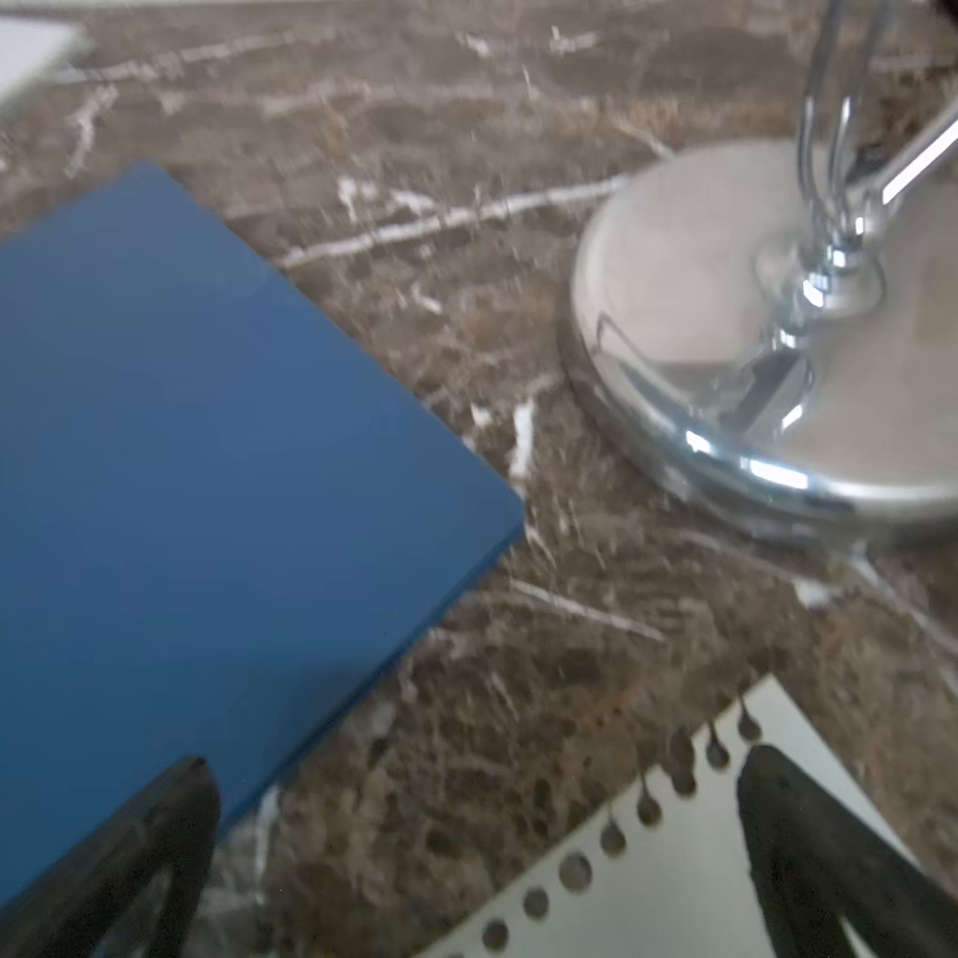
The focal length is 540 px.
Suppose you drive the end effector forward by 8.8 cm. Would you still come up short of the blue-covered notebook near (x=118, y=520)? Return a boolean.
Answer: false
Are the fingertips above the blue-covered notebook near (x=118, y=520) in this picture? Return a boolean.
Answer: false
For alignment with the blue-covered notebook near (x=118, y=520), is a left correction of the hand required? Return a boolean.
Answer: true
